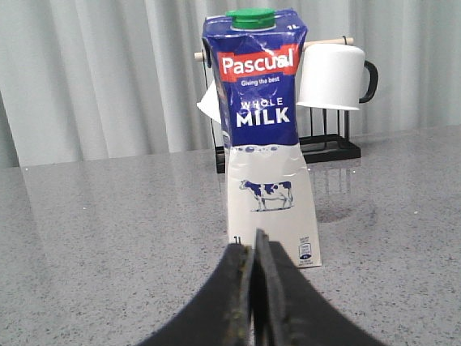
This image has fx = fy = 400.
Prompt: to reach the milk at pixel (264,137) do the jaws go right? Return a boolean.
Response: True

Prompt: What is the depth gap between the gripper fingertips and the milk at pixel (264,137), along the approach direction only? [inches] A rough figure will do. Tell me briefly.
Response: 7 inches in the pointing direction.

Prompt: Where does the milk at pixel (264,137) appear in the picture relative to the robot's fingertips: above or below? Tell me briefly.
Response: The milk at pixel (264,137) appears above the robot's fingertips in the picture.

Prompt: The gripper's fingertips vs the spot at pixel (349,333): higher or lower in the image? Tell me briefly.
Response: The gripper's fingertips are higher in the image.

